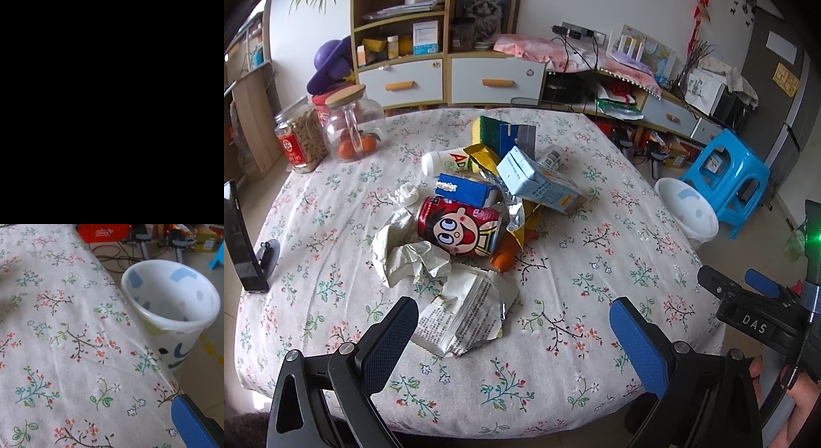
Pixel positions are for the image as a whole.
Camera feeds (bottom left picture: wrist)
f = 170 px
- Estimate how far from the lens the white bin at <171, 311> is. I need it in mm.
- Close to 441 mm.
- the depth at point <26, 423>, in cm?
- Maybe 16.0 cm.
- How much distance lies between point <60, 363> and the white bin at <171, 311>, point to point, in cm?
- ~32.1 cm
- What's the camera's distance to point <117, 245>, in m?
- Its depth is about 0.939 m.
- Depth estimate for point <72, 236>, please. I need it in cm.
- Roughly 38.5 cm.
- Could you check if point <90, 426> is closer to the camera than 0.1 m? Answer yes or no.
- No
